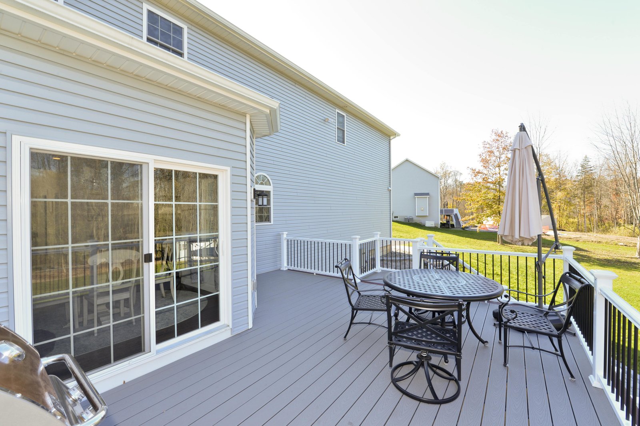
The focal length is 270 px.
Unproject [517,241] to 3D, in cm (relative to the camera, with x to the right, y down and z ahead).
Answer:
(272, 39, 379)

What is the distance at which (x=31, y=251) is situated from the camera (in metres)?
2.01

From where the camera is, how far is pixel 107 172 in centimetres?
244

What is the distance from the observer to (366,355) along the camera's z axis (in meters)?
2.92

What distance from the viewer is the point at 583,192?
773 inches

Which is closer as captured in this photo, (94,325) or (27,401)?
(27,401)

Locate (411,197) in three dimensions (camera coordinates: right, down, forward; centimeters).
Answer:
(824, -145, 2486)

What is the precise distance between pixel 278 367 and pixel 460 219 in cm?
2573

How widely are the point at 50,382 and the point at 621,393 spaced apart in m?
3.54

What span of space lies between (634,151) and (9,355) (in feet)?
50.7

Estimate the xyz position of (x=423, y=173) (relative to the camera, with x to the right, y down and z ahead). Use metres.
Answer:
(9.15, -3.47, 24.30)

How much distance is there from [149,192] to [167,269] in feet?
2.66

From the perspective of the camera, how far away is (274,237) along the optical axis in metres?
7.05

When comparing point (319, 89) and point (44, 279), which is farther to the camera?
point (319, 89)

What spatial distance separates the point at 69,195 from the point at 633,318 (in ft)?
13.2

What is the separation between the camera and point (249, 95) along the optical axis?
319cm

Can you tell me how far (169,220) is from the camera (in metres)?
2.87

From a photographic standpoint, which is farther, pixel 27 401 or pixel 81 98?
pixel 81 98

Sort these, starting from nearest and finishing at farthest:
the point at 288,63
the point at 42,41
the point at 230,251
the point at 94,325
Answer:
the point at 42,41 → the point at 94,325 → the point at 230,251 → the point at 288,63

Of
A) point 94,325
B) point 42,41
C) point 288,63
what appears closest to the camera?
point 42,41

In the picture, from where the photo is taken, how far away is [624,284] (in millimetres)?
7094

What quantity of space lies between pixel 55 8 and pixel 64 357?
2.25 m

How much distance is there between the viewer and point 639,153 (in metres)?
9.71
